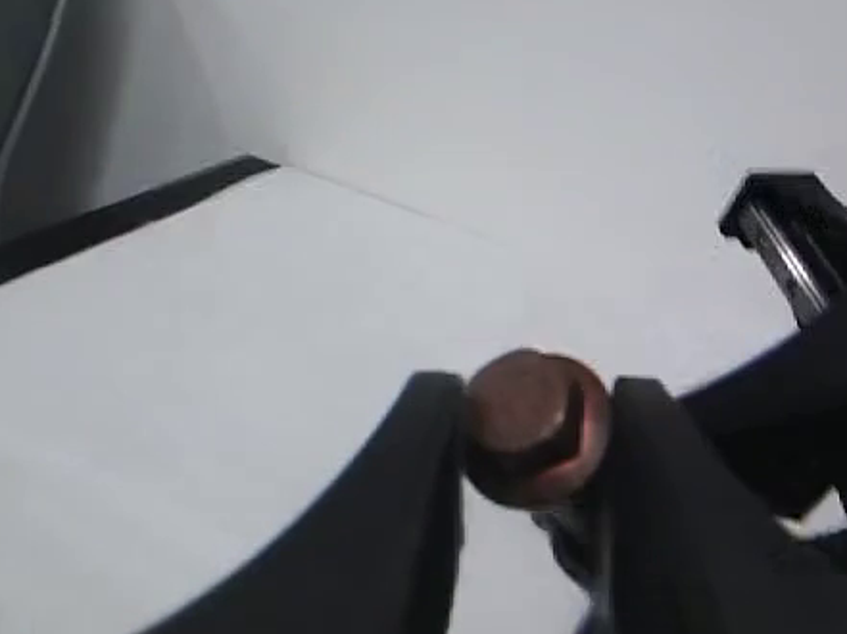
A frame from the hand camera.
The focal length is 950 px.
Query: Judging by the image, how wide do you think the rusty brown bolt is?
Result: 0.6 in
Query: Depth estimate for the rusty brown bolt, please.
Result: 4.3 in
